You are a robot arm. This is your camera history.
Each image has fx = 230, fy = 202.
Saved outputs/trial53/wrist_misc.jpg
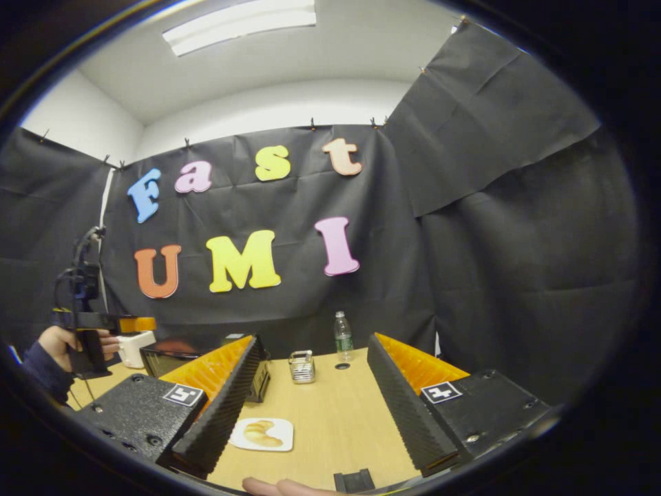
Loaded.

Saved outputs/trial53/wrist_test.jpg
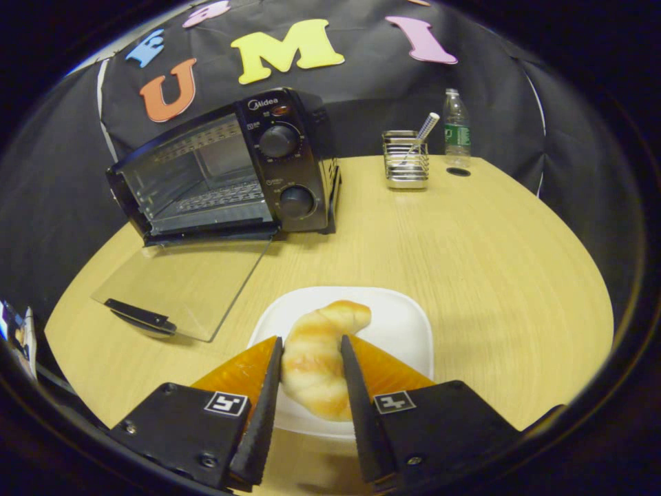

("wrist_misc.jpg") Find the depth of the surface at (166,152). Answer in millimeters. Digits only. 1136
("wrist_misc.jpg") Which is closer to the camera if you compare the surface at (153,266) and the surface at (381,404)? surface at (381,404)
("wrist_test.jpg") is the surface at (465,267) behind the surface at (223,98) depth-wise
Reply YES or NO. NO.
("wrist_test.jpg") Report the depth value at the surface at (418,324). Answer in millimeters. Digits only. 147
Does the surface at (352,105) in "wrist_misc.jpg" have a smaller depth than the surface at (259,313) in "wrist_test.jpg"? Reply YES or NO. NO.
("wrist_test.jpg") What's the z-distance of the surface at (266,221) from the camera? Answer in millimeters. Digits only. 265
